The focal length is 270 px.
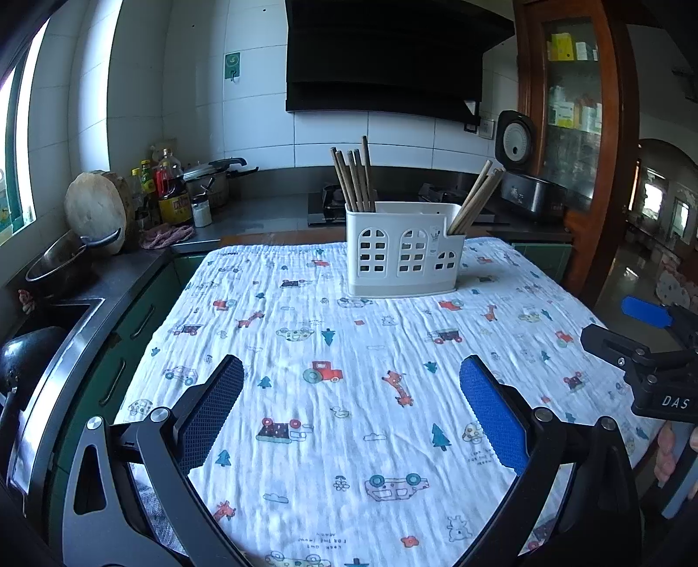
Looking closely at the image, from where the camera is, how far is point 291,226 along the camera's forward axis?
0.785 metres

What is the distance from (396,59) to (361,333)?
1.121 metres

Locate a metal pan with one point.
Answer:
(66, 262)

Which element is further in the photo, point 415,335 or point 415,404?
point 415,335

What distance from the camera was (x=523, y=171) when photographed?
1.087m

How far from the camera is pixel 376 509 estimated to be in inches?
6.46

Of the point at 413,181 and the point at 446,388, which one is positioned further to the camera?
the point at 413,181

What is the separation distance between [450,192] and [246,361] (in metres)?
1.008

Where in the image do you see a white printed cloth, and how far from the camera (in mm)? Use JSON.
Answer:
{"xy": [349, 349], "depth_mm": 334}

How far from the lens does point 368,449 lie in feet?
0.715

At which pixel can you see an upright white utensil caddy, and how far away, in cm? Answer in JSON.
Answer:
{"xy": [404, 251], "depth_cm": 40.0}

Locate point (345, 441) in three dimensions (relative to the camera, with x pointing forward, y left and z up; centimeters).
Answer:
(22.5, 0.6, -15.2)

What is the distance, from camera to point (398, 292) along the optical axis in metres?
0.437

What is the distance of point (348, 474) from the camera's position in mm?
195

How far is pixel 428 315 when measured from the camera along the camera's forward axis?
0.391 m

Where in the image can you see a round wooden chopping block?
(98, 210)

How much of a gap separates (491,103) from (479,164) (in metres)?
0.360

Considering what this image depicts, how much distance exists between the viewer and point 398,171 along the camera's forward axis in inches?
46.16

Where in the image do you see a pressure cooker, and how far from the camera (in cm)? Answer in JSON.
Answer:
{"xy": [212, 181], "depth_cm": 77.0}

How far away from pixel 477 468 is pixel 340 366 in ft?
0.642

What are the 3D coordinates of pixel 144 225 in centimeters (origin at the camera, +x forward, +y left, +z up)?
(68.3, 69.0, 18.8)

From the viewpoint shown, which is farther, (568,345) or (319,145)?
(319,145)
